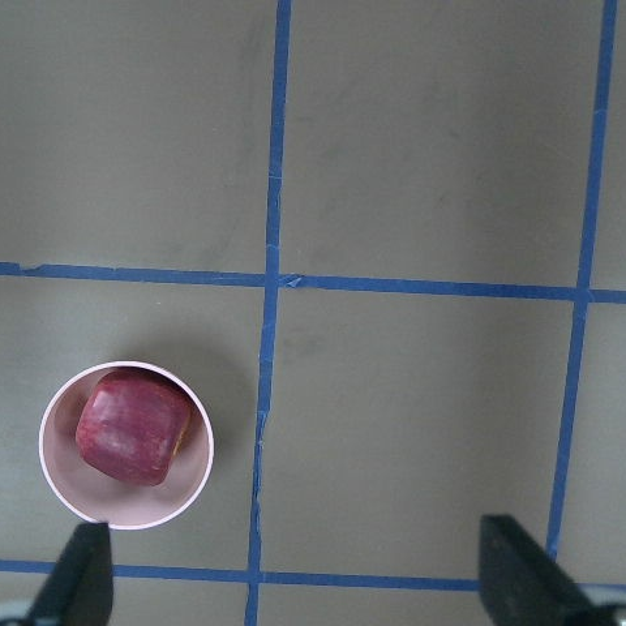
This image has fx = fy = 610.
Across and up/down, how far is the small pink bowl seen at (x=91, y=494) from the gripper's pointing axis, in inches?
Left 4.9 in, down 3.9 in.
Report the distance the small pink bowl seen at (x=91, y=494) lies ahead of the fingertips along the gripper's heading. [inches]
About 10.4 in.
